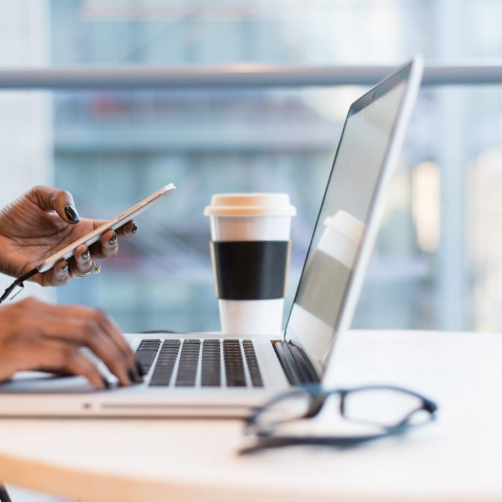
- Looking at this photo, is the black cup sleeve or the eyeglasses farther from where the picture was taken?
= black cup sleeve
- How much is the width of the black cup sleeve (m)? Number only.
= 0.076
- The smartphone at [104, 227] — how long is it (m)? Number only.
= 0.146
